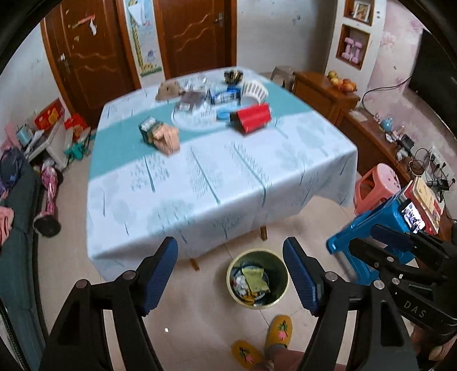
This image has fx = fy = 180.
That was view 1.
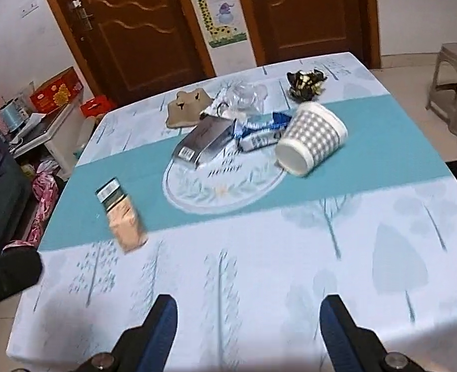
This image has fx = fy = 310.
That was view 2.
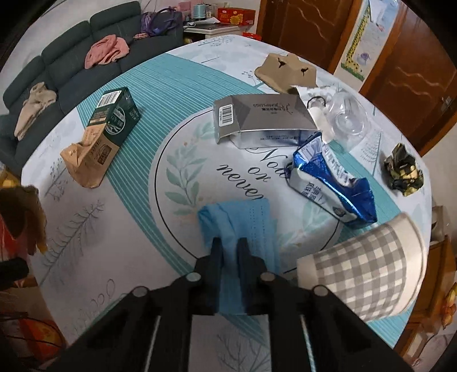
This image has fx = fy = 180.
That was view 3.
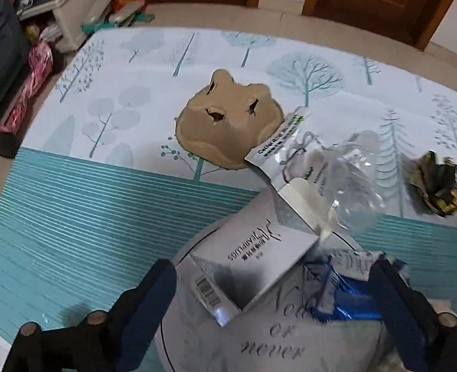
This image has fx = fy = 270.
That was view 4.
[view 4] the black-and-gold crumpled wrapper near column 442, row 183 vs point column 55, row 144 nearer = the black-and-gold crumpled wrapper near column 442, row 183
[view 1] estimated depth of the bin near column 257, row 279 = 29.2 in
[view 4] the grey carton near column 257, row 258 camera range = 7.8 in
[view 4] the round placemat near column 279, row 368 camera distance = 7.2 in
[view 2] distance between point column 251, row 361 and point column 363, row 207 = 8.2 in
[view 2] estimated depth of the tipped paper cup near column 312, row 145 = 14.4 in
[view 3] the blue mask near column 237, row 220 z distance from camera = 4.9 in
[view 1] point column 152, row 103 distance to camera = 20.4 in
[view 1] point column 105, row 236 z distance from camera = 10.1 in
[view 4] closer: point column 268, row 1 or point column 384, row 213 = point column 384, row 213
